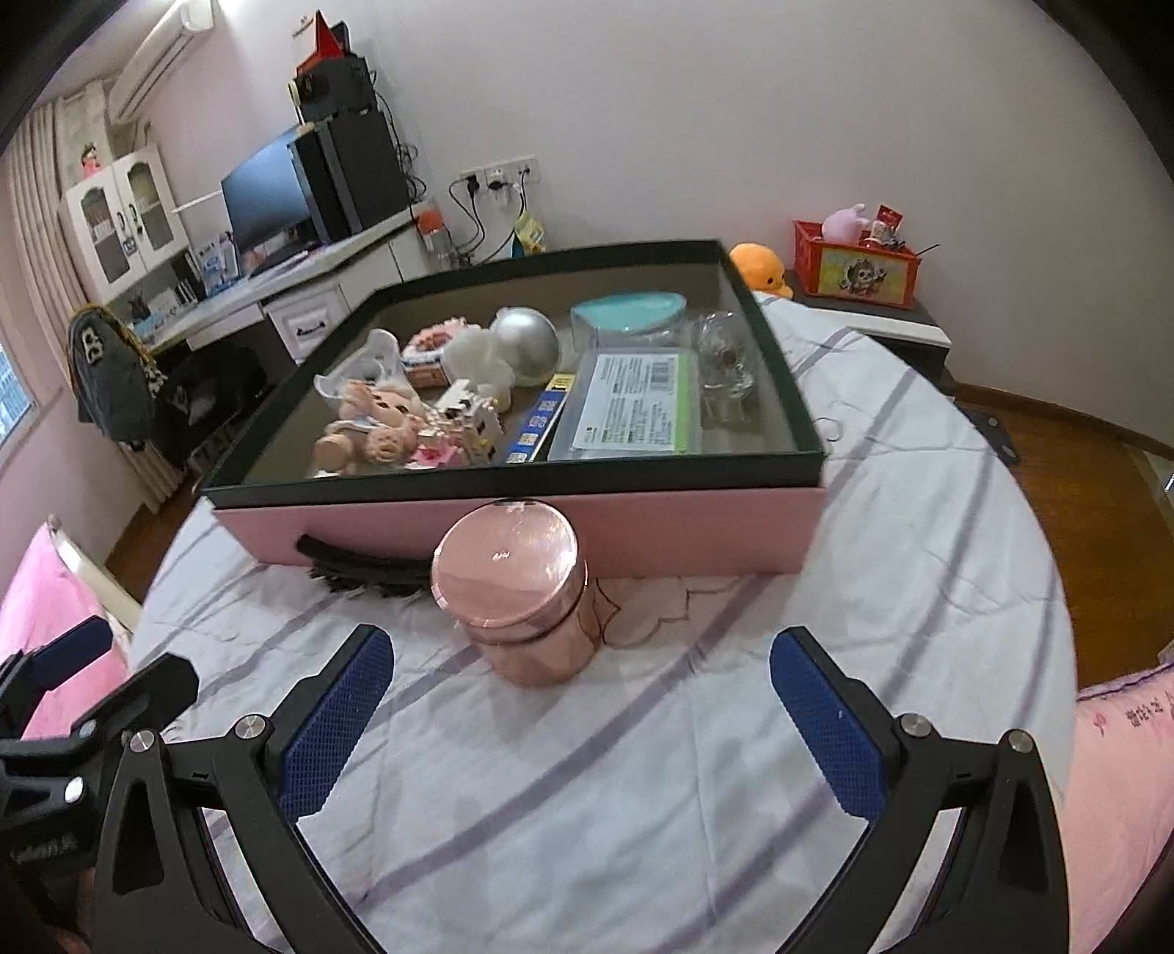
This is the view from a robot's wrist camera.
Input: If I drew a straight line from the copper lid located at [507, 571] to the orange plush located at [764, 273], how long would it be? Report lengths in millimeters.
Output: 1054 millimeters
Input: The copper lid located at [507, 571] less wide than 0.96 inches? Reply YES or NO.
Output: NO
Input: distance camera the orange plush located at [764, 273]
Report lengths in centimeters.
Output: 89.7 centimeters
